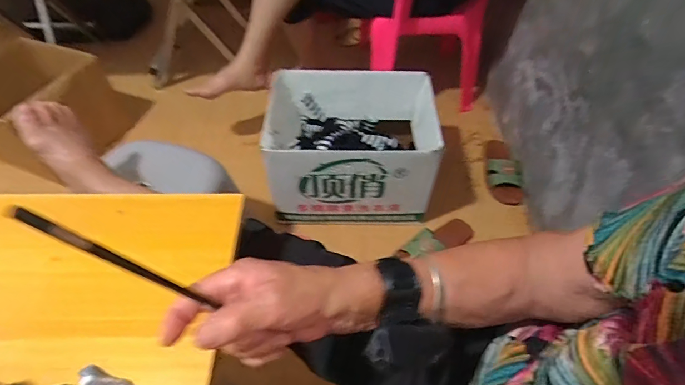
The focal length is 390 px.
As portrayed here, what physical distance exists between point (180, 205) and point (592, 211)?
72.3 centimetres

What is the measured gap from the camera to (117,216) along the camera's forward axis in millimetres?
423

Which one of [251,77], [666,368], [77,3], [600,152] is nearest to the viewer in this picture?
[666,368]

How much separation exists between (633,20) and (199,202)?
74.9 cm

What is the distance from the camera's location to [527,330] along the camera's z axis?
0.39 metres

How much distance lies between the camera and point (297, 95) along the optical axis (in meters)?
0.95

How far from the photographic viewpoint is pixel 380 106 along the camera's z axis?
97.9 centimetres

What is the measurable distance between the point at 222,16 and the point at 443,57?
2.356ft

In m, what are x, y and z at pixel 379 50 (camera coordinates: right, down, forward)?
(0.113, -0.433, 1.183)

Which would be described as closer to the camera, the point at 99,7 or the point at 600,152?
the point at 600,152

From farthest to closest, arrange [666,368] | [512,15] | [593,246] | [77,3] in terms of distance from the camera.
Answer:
[77,3] → [512,15] → [593,246] → [666,368]

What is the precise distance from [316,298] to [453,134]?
3.195ft

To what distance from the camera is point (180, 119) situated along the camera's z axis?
3.911ft

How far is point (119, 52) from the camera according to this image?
55.00 inches

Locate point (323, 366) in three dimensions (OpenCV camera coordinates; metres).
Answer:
(-0.023, 0.211, 0.468)

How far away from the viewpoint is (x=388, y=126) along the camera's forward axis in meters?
1.02

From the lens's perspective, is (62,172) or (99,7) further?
(99,7)

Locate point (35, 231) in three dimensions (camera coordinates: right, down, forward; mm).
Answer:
(-327, 42, 412)

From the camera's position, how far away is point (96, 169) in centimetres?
60.3

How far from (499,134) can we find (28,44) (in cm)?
132.5

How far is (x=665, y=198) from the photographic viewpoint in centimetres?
24.8

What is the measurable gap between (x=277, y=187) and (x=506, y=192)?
0.58 metres

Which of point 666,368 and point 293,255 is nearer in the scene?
point 666,368
